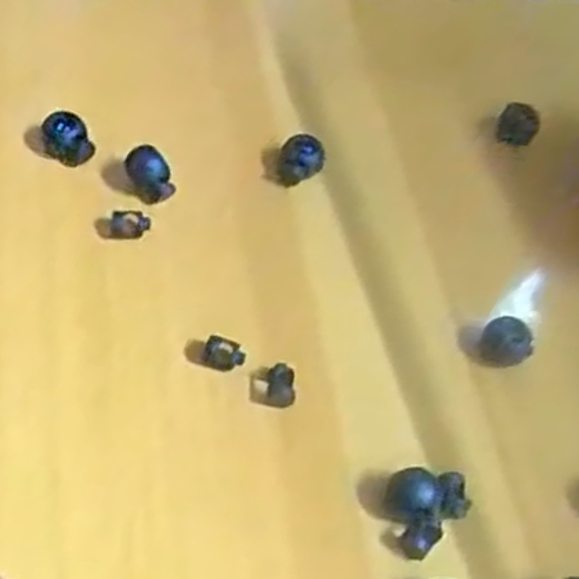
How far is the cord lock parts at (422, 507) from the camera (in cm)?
25.8
